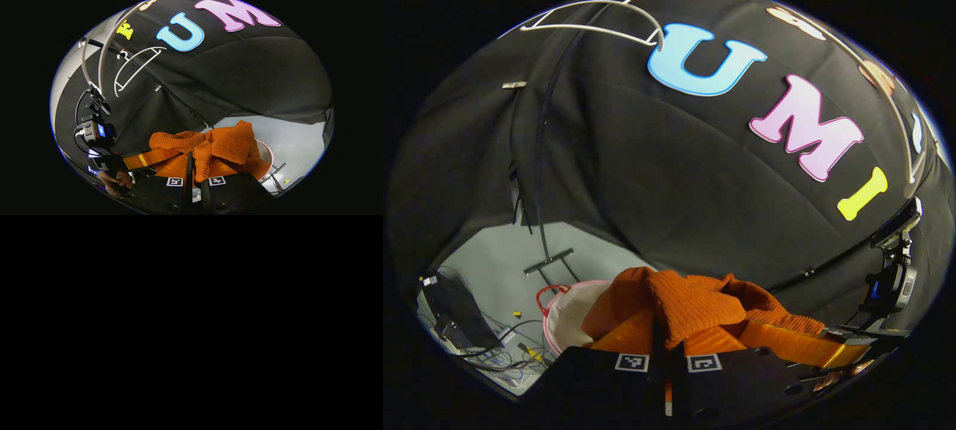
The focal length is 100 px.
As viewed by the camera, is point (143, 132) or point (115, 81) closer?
point (115, 81)

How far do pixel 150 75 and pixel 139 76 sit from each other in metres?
0.119

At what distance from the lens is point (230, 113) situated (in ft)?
3.330

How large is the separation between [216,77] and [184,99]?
17.77 inches

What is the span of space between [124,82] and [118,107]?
11.49 inches

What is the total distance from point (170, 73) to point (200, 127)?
2.685ft

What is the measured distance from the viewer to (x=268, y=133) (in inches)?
23.55

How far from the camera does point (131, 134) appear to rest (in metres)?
0.704

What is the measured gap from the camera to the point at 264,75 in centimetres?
41.9

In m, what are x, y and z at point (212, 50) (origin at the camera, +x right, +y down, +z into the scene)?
(0.119, -0.400, 0.462)

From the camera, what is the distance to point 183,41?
0.442 metres

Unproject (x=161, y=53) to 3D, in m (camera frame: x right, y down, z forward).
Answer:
(-0.241, -0.504, 0.595)

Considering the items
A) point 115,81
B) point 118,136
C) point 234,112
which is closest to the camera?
point 115,81

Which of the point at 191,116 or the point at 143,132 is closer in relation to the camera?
the point at 143,132

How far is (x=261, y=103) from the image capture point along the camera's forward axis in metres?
0.630

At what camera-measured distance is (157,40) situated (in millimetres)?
472

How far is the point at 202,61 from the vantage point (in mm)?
568

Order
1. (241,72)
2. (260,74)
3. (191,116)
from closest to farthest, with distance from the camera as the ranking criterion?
(260,74) → (241,72) → (191,116)

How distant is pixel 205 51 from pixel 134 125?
85.1 centimetres

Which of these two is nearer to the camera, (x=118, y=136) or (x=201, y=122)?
(x=118, y=136)

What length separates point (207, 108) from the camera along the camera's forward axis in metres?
1.080

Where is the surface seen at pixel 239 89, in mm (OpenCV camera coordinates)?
(356, -174, 637)

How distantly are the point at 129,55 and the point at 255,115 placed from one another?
1.472 m
